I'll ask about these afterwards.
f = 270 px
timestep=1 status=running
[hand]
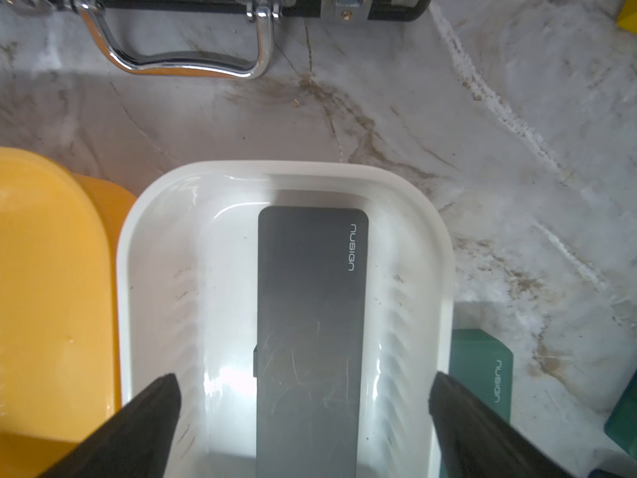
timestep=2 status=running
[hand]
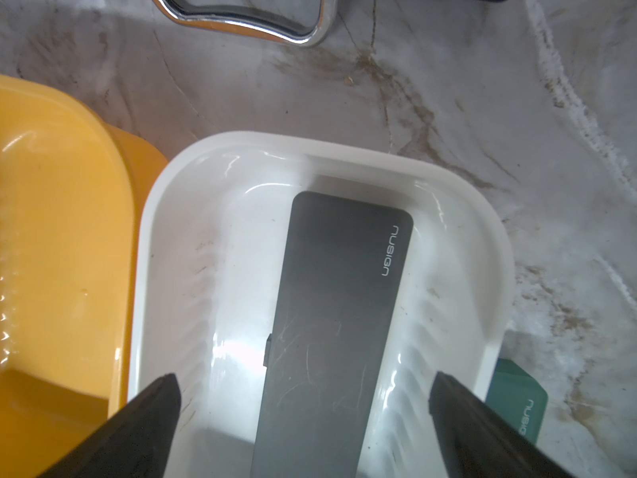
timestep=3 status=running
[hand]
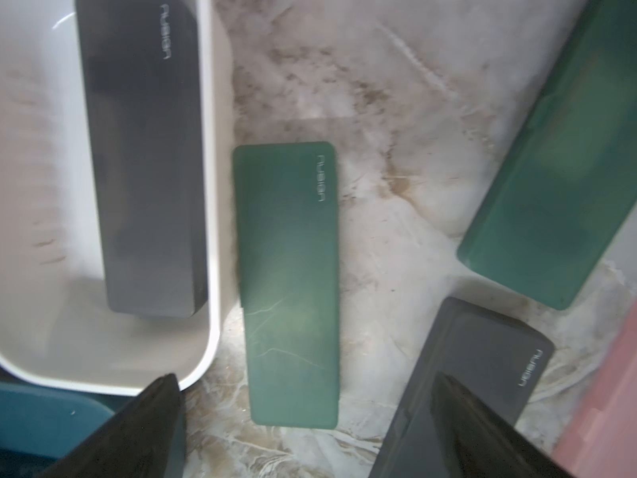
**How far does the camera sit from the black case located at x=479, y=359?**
191 millimetres

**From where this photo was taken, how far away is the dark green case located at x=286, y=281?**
185 millimetres

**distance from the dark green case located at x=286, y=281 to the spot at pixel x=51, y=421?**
279 millimetres

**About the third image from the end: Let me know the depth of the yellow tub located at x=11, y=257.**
185 millimetres

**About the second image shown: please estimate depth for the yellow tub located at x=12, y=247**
189 millimetres

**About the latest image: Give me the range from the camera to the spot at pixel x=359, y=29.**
179 millimetres

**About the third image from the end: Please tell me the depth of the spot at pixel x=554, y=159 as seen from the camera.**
189 millimetres

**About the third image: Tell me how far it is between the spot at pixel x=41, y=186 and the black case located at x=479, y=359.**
337 millimetres

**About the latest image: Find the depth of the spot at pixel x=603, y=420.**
205 millimetres

